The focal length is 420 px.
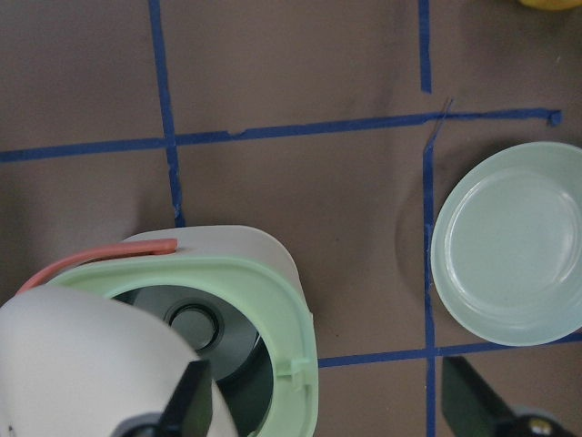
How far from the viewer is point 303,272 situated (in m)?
0.42

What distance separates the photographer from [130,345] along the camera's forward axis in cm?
22.0

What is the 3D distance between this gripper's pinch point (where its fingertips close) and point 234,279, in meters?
0.11

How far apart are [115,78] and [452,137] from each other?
1.046 ft

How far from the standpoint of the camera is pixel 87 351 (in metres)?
0.22

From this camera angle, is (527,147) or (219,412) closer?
(219,412)

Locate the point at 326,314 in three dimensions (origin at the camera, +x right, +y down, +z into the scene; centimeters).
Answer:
(3.0, 10.1, 42.8)

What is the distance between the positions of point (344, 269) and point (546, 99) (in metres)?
0.25

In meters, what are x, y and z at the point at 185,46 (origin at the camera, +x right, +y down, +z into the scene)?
(-0.100, -0.153, 0.380)

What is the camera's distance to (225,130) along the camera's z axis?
0.39 meters

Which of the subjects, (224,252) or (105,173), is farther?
(105,173)

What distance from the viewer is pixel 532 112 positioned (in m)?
0.40

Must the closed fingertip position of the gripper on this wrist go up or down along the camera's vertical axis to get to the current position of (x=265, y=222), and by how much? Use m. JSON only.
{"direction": "up", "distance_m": 0.053}

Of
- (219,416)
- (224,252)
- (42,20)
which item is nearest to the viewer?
(219,416)

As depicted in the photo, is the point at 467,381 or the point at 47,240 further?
the point at 47,240

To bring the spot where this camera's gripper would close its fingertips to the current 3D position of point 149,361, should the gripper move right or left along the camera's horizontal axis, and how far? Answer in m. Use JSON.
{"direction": "left", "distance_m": 0.087}

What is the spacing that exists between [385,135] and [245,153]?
0.438 ft

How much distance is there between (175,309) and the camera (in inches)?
15.40

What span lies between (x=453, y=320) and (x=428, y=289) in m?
0.04

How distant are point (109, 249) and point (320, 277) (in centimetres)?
21.6

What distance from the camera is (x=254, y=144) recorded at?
39.7 centimetres

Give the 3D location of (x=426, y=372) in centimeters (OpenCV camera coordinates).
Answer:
(13.8, 16.6, 44.3)

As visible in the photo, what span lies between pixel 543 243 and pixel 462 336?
124mm

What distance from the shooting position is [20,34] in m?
0.37

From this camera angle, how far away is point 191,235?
1.130 ft

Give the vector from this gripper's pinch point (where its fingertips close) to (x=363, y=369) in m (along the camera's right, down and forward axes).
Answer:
(0.059, 0.100, 0.280)

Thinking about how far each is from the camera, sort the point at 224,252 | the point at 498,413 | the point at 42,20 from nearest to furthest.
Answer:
1. the point at 498,413
2. the point at 224,252
3. the point at 42,20
